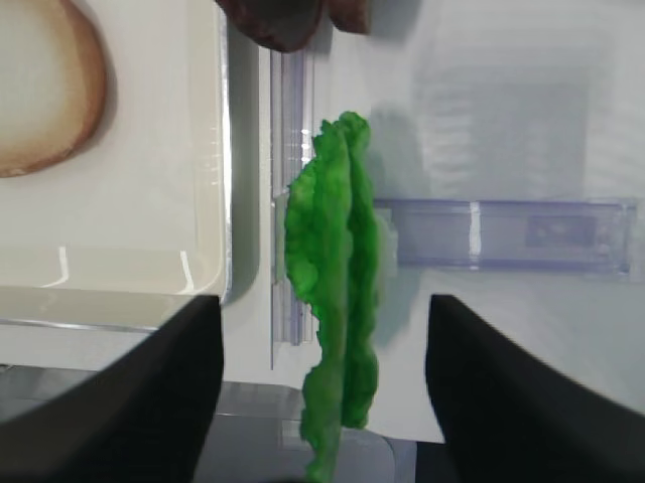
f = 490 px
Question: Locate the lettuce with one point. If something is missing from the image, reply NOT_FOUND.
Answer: (338, 303)

